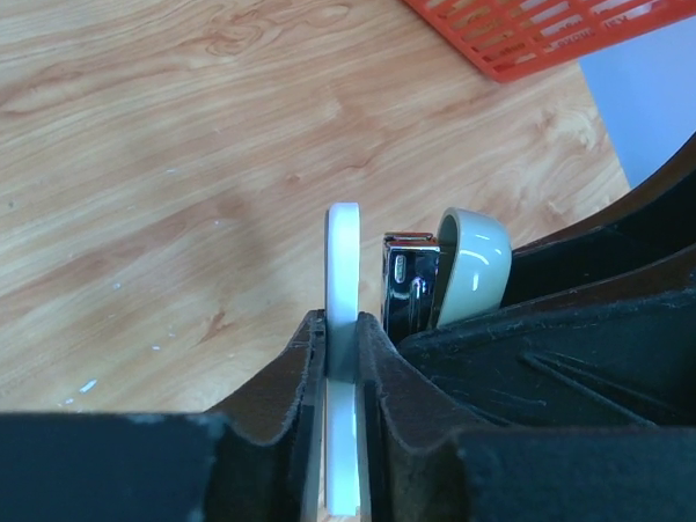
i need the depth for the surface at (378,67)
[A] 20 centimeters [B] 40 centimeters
B
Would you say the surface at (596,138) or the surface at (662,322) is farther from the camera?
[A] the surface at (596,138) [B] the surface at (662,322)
A
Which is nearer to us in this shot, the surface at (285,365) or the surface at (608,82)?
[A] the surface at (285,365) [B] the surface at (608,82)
A
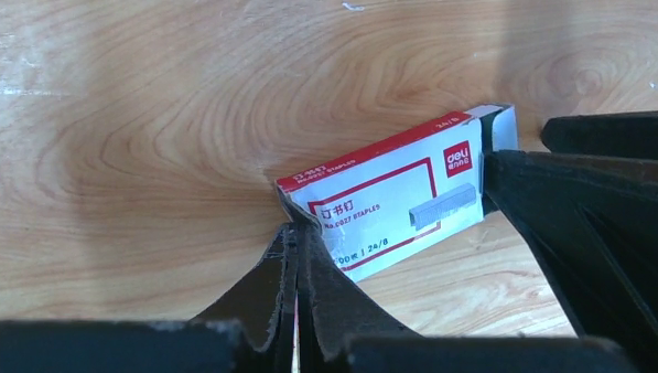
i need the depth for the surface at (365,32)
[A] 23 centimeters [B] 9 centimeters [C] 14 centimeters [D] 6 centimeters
C
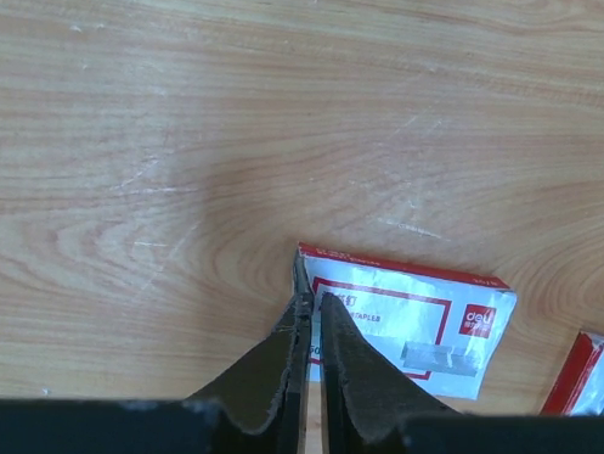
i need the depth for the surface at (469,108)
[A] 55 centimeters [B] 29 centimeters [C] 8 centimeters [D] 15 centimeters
D
